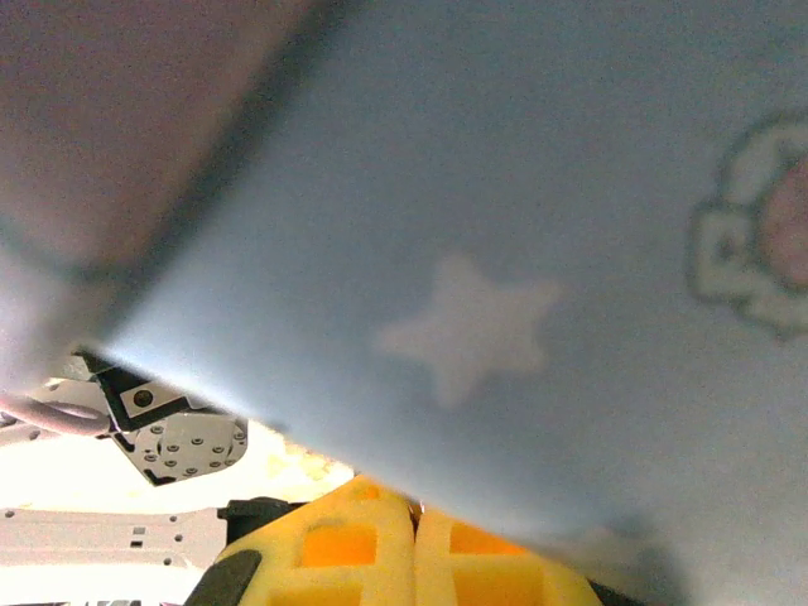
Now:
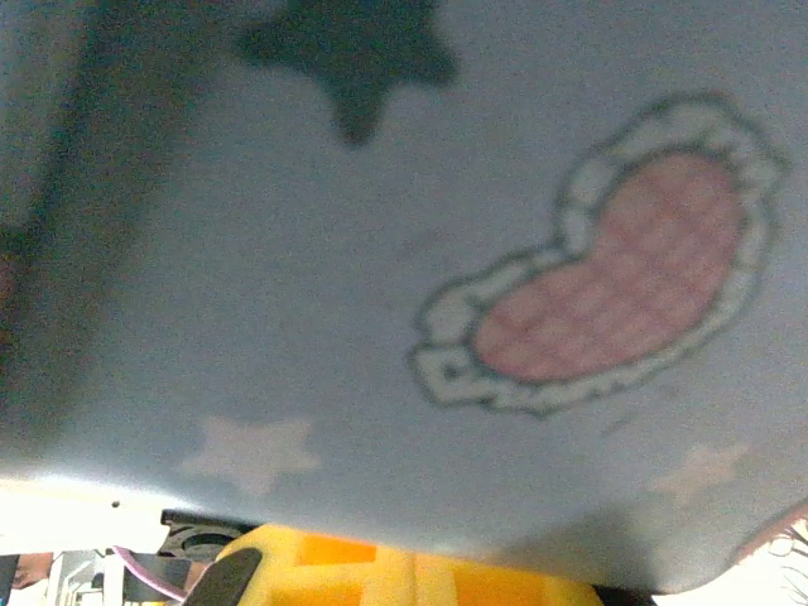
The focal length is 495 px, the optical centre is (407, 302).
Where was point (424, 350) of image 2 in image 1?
moved
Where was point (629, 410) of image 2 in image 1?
out of view
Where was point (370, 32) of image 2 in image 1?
out of view
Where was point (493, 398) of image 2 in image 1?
moved
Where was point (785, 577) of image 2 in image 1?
out of view
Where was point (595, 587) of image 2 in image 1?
on the gripper
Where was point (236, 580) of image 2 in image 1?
on the gripper
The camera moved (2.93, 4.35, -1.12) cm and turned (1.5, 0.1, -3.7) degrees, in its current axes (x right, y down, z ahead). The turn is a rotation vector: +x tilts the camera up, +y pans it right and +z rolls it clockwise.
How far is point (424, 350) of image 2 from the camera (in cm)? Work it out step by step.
Match in image 1: it moved, so can't triangulate
Depth by eye: about 5.1 cm
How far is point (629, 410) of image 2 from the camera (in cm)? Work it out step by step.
Match in image 1: out of view, so can't triangulate
Depth by eye: about 5.4 cm
